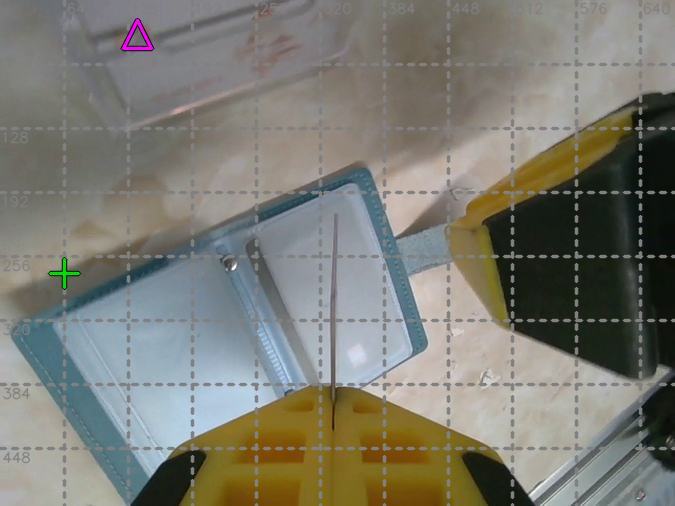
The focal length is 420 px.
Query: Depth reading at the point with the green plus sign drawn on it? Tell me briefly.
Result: Roughly 16.1 centimeters from the viewpoint.
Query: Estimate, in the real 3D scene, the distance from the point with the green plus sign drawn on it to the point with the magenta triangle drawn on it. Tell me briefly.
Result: approx 9.3 centimeters
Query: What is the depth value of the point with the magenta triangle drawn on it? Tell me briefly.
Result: 13.8 centimeters or so.
